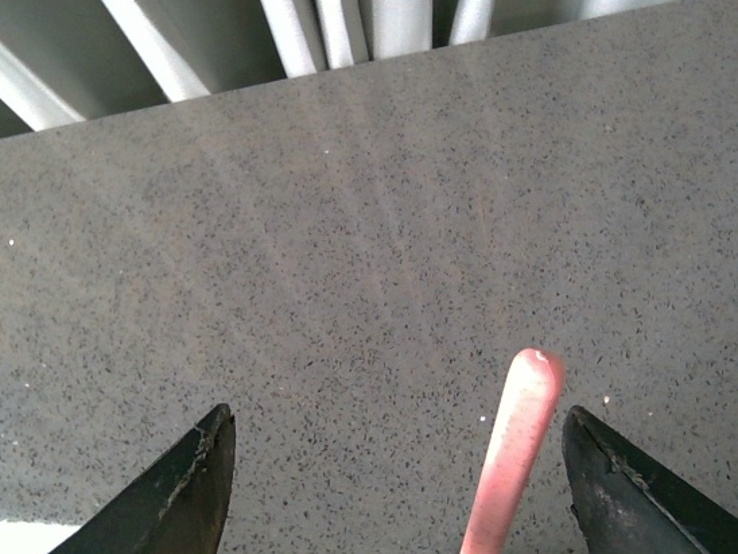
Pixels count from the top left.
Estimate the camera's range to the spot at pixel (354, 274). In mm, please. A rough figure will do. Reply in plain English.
It's 327 mm away.
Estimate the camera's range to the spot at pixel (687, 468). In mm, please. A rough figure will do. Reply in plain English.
It's 246 mm away.
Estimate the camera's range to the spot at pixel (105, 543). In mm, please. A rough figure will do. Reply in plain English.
It's 62 mm away.
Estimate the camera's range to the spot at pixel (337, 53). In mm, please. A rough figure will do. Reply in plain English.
It's 406 mm away.
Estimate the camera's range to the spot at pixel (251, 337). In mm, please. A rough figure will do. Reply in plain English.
It's 318 mm away.
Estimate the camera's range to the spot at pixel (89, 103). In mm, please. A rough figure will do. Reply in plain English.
It's 440 mm away.
